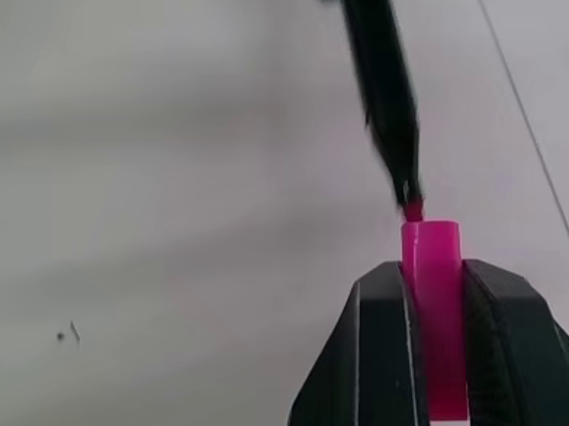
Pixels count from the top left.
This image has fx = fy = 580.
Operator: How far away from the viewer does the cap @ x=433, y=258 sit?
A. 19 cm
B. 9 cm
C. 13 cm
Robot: B
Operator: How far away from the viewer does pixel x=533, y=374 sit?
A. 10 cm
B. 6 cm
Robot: B
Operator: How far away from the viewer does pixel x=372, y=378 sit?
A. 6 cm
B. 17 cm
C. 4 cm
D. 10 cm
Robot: A
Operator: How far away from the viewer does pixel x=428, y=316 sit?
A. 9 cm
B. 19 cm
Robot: A
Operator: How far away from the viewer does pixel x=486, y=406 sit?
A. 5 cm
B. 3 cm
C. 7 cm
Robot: C
